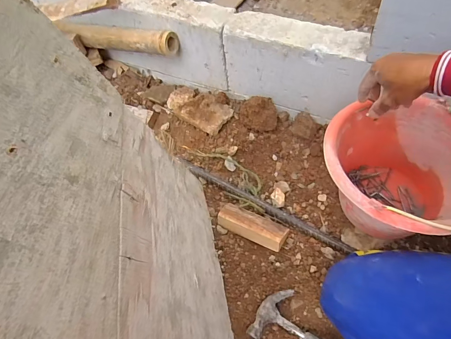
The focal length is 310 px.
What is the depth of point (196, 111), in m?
0.867
